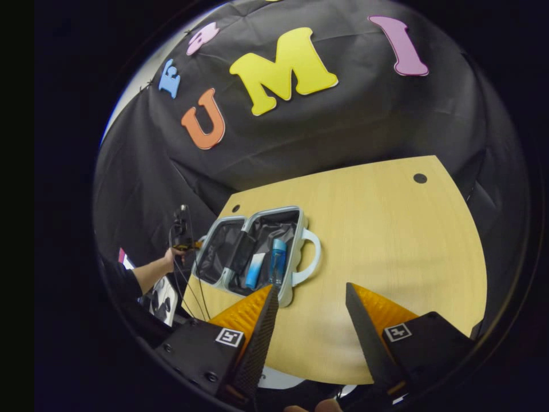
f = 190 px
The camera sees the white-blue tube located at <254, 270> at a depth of 49.2 cm.
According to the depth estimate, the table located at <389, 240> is 39.0 cm from the camera.
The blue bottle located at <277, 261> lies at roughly 46.4 cm from the camera.
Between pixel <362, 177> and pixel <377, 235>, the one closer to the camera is pixel <377, 235>.
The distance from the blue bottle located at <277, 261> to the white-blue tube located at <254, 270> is 8.5 cm.
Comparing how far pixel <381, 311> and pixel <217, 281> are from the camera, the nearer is pixel <381, 311>.
